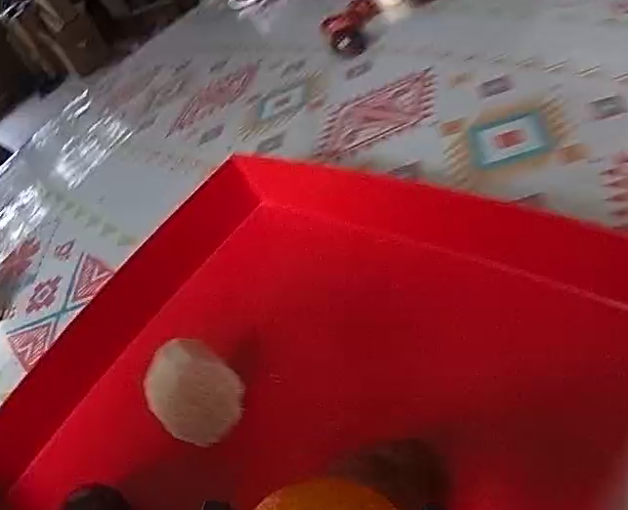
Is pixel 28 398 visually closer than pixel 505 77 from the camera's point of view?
Yes

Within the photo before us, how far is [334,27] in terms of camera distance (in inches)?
17.84

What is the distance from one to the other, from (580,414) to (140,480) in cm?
16.6

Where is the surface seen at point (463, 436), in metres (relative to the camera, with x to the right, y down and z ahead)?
(0.047, 0.056, 0.179)

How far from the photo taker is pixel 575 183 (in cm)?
24.4

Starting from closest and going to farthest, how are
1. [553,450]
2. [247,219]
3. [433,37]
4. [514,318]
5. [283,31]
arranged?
[553,450] < [514,318] < [247,219] < [433,37] < [283,31]

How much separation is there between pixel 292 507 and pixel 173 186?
1.037ft

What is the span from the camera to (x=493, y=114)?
304 mm

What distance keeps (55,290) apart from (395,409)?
0.26 m

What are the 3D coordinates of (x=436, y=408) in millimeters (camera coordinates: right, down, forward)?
(40, 50, 190)

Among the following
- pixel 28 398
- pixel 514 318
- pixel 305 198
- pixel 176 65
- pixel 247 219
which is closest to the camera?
pixel 514 318

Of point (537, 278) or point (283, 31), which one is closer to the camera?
point (537, 278)

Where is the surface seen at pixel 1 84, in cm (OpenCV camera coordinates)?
(-246.3, -146.1, 422.7)

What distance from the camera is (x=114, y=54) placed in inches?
153.07

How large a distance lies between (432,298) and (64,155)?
456 millimetres

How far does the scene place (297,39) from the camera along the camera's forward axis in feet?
1.66

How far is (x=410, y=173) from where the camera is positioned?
29.5 centimetres

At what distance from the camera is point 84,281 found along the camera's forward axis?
1.172 ft

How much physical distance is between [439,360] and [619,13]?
29.2cm

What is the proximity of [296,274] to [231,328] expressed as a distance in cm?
3.8

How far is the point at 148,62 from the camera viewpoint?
66.8cm

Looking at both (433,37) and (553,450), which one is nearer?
(553,450)

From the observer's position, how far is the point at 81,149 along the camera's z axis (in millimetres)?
543
